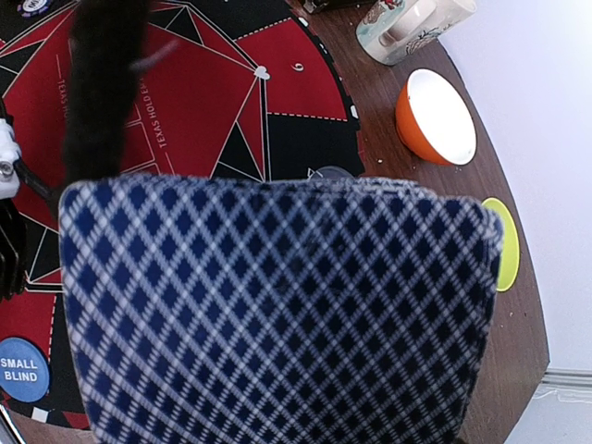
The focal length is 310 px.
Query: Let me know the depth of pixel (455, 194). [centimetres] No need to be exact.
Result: 38 centimetres
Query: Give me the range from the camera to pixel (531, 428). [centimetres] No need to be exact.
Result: 40 centimetres
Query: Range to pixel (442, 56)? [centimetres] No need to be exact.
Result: 45 centimetres
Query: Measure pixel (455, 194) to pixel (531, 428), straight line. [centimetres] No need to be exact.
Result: 50 centimetres
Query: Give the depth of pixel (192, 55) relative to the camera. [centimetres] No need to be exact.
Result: 25 centimetres
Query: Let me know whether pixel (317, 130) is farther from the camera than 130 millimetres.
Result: yes
